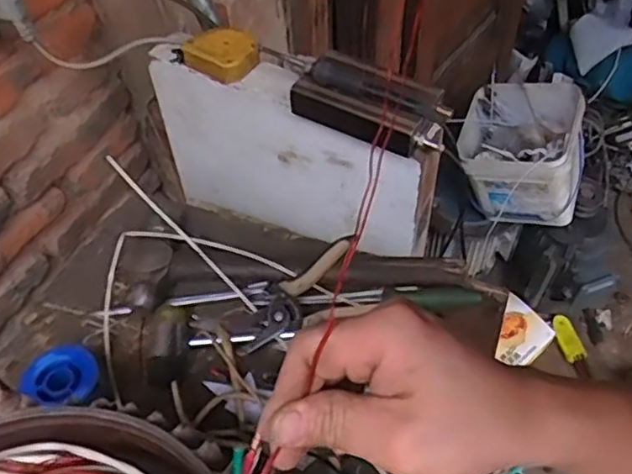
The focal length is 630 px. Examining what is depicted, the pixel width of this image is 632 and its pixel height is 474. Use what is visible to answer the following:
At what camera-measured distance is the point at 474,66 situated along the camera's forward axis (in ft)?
4.357

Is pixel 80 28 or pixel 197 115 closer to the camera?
pixel 197 115

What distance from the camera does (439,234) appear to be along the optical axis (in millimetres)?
1331

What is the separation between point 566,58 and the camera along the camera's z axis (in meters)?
1.663

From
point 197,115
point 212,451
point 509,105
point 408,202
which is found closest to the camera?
point 212,451

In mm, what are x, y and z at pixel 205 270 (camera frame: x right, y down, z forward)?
(-110, 33, 683)

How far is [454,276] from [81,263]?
409mm

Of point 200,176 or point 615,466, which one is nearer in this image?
point 615,466

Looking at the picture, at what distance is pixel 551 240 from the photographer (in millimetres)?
1248

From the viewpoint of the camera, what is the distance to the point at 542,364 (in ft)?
4.608

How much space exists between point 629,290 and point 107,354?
1252mm

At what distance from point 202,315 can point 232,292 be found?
0.042m

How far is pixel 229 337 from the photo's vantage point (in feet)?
2.119

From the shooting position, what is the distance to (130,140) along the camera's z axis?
1086 mm

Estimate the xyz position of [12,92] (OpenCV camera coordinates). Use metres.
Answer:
(-0.369, -0.181, 0.846)

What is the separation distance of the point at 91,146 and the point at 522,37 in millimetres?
1154

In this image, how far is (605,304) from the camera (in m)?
1.462

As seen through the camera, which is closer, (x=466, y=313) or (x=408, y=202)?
(x=466, y=313)

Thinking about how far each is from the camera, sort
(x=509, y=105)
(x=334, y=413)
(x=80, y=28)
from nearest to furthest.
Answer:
1. (x=334, y=413)
2. (x=80, y=28)
3. (x=509, y=105)

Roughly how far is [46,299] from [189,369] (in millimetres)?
176

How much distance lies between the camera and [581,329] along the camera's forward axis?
1.408 meters

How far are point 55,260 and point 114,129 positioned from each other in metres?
0.215

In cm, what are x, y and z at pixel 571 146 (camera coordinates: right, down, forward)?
(45.4, -16.1, 105.0)
